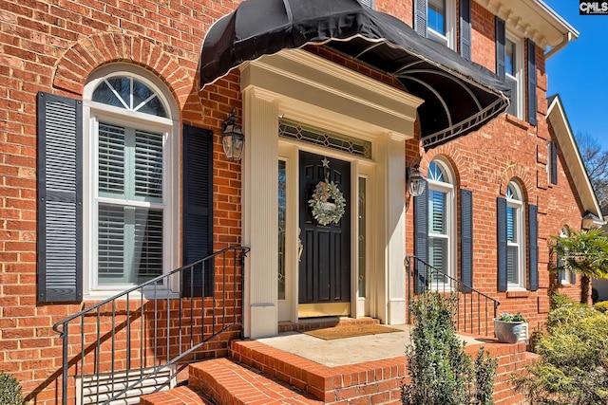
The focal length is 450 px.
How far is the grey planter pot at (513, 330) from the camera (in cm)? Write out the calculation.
Edge pixels: (494, 330), (528, 331)
True size ~ 37.9 cm
Size in pixels = sqrt((528 - 494)**2 + (331 - 330)**2) = 34 px
Depth = focal length * true size / size in pixels = 450 * 37.9 / 34 = 501.6 cm
